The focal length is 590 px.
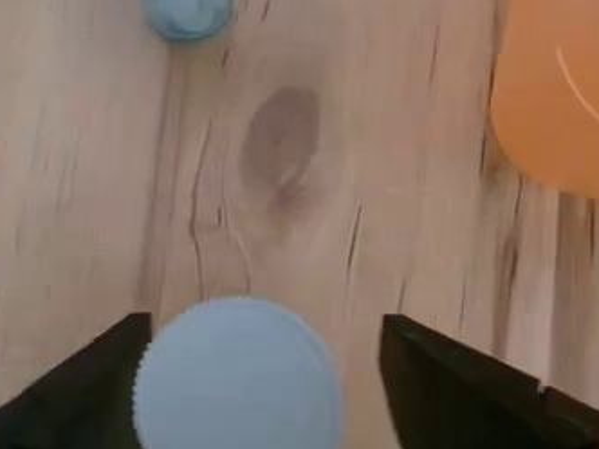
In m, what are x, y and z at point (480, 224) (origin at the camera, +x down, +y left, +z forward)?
(0.000, -0.041, 0.141)

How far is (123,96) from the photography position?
140 millimetres

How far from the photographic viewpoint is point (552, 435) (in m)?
0.07

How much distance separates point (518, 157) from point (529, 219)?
0.57 inches

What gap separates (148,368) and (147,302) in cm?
6.4

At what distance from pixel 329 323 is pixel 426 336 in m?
0.04

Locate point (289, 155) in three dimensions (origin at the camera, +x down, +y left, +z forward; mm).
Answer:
(-16, 3, 141)

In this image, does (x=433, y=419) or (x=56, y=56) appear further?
(x=56, y=56)

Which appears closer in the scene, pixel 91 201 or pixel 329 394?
pixel 329 394

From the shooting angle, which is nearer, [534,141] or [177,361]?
[177,361]

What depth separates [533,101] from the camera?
0.480ft

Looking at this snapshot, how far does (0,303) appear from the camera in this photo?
0.13 metres

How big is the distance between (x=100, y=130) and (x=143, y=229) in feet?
0.09

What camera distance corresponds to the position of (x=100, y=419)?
7.0cm

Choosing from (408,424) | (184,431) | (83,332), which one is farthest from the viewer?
(83,332)

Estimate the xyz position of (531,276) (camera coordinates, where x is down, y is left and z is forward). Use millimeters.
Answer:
(12, -52, 140)

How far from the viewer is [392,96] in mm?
145

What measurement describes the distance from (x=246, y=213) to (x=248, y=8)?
5.3 centimetres

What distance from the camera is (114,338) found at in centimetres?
9.0

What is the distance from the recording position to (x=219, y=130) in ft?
0.46

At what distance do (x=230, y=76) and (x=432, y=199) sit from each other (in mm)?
57

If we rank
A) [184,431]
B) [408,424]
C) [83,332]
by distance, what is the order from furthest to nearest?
1. [83,332]
2. [408,424]
3. [184,431]

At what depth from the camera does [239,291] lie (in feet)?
0.44
